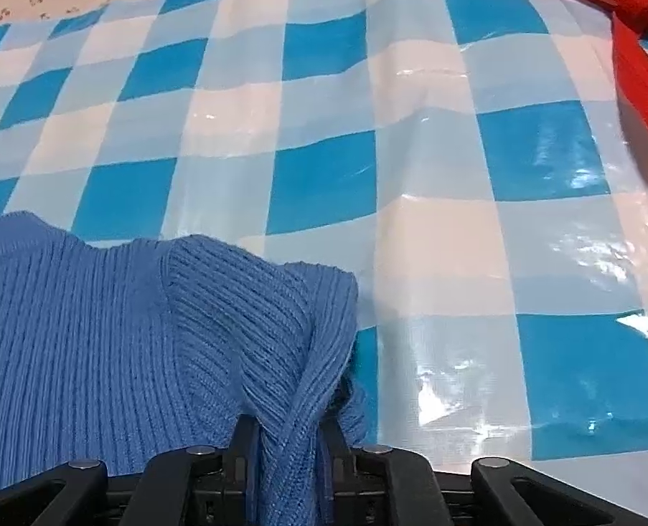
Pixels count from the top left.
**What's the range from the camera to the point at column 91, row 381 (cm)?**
about 16.5 centimetres

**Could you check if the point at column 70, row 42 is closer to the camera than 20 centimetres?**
no

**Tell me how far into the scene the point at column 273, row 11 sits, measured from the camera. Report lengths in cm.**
about 34.8 centimetres

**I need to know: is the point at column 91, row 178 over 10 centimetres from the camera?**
yes

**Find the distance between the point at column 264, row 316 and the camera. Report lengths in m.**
about 0.158 metres

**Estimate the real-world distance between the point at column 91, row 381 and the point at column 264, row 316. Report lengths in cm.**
about 6.6 centimetres

